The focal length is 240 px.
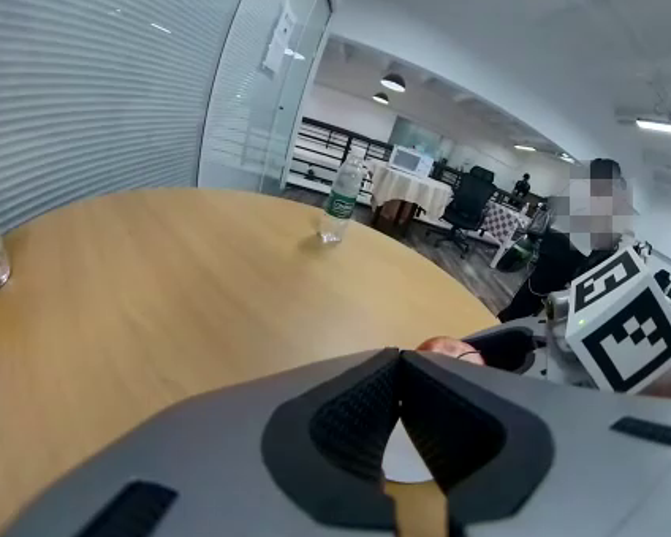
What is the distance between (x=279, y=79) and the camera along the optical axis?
159.0 centimetres

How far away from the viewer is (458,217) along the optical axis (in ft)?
8.527

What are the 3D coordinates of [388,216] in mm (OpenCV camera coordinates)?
(658, -663, 2929)

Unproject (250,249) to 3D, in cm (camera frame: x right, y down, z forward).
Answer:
(-16.6, -3.5, 47.4)

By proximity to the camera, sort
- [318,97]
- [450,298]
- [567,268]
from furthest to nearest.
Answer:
[318,97]
[567,268]
[450,298]

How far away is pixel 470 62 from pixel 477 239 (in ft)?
8.869

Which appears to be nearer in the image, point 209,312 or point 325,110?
point 209,312

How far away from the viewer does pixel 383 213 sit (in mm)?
2890

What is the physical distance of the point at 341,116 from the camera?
3.743 meters

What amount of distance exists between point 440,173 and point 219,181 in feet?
10.451

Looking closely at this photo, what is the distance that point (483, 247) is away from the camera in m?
3.196

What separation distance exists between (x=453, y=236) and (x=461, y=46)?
2.592 meters

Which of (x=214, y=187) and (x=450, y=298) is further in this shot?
(x=214, y=187)

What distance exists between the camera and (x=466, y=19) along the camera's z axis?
1765 mm

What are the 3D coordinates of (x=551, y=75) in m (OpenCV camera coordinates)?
(2.993, -2.825, 1.863)

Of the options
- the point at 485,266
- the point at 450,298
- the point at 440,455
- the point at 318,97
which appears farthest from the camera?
the point at 318,97

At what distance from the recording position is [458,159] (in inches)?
147.43

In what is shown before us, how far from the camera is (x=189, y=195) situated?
600mm

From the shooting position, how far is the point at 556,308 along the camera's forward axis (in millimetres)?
134

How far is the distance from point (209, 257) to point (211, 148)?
1040 mm

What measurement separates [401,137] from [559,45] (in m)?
3.058

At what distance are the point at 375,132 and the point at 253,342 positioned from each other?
172.38 inches

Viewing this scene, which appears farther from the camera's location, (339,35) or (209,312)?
(339,35)
